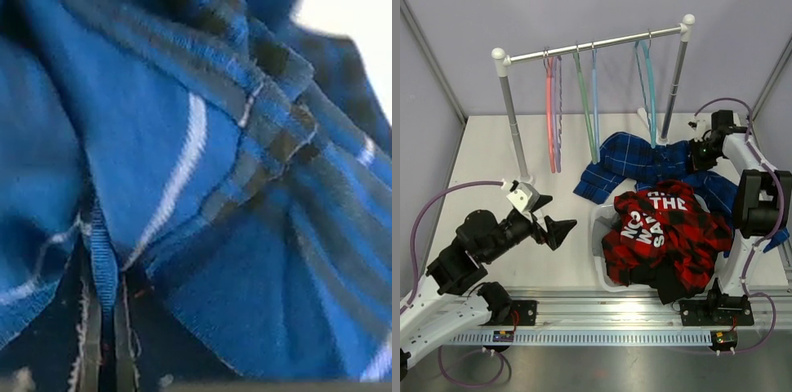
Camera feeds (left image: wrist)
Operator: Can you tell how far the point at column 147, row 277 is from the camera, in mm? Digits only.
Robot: 122
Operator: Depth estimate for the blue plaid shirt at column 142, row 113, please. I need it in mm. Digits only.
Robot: 129
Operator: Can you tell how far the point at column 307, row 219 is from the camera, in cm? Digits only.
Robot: 15.2
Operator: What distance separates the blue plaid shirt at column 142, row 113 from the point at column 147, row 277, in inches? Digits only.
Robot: 1.3
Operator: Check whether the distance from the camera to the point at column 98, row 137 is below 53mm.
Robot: No.
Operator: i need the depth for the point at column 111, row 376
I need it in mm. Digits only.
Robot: 95
